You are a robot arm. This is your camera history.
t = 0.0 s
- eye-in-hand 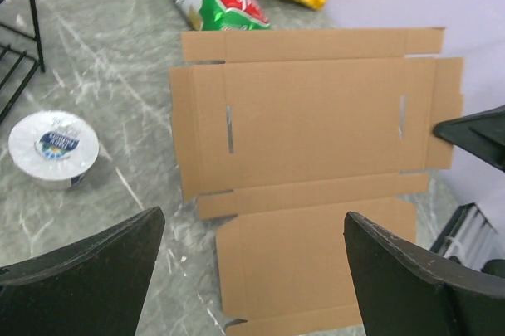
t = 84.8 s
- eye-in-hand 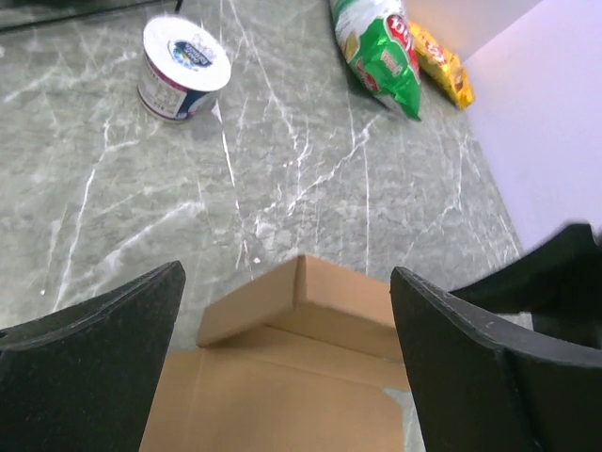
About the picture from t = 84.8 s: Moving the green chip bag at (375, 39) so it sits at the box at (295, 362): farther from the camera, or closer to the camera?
closer
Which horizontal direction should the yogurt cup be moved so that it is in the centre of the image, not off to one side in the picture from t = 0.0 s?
right
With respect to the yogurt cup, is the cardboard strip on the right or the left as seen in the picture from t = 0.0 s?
right
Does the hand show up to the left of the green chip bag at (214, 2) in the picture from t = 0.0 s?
no
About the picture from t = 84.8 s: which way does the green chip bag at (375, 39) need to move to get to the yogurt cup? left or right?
left
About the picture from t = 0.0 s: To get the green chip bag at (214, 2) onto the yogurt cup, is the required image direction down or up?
down
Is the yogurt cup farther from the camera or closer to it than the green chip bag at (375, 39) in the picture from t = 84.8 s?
closer
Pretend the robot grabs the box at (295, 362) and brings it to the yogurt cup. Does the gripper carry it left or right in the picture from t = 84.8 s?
left
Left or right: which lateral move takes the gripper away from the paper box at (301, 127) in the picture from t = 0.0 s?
left
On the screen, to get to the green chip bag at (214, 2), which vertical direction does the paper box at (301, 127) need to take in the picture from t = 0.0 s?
up
